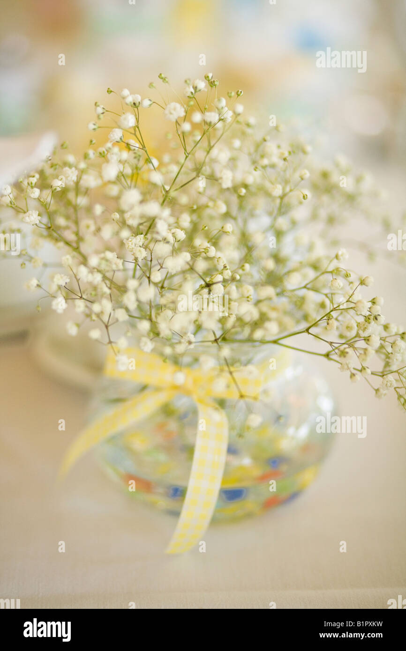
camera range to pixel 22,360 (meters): 0.555
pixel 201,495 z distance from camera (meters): 0.402
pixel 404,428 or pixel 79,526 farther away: pixel 404,428
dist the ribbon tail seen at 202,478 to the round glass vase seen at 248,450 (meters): 0.038
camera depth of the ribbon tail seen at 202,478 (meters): 0.400
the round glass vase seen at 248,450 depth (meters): 0.426
